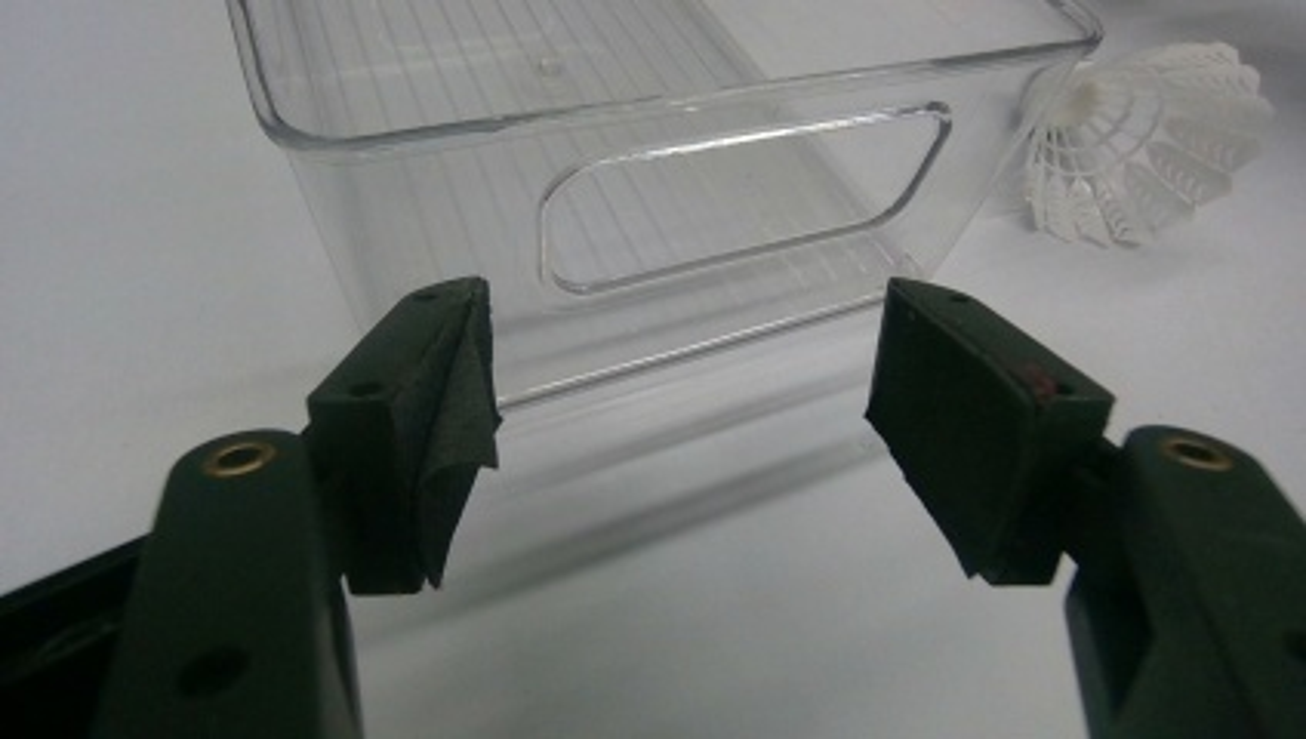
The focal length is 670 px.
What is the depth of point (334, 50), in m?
0.23
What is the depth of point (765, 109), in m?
0.11
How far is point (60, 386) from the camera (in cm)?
14.9
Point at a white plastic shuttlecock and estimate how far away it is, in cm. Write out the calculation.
Location: (1153, 121)
Edges: (1126, 59), (1167, 227)
Apparent size = √((1167 − 1126)² + (227 − 59)²) = 173 px
Actual size ≈ 5.6 cm
Depth = focal length × actual size / apparent size = 670 × 5.6 / 173 = 21.7 cm
